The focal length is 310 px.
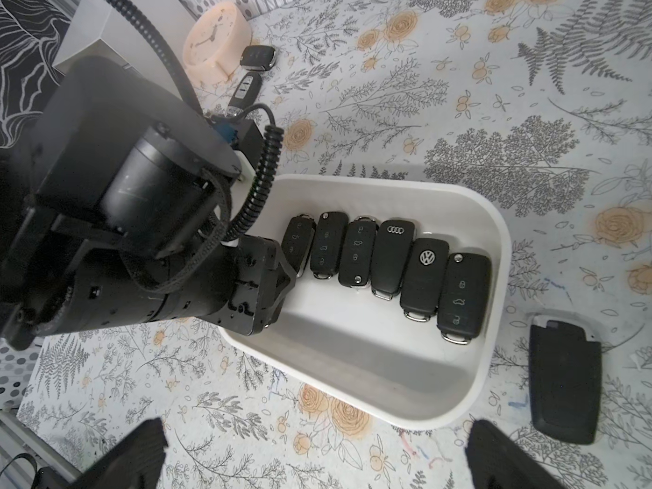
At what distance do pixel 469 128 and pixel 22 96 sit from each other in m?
0.767

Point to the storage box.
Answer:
(497, 268)

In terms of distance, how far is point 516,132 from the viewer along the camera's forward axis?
0.973ft

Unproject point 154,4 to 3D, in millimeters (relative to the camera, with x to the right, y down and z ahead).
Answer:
(-291, -375, 534)

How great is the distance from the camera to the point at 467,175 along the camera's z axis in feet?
0.997

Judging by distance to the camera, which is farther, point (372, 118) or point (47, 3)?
point (47, 3)

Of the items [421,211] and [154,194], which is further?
[421,211]

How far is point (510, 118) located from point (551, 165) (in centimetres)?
5.8

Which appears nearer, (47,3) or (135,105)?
(135,105)

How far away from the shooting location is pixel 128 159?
0.403ft

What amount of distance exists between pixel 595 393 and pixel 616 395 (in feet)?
0.070

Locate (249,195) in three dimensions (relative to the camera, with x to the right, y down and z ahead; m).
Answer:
(-0.041, -0.024, 0.165)

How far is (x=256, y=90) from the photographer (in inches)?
18.99

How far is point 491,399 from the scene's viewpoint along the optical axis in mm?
241

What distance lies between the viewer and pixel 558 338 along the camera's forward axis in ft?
0.735

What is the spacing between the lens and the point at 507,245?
0.697 feet

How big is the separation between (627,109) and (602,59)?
51 millimetres

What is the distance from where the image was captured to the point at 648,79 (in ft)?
0.868
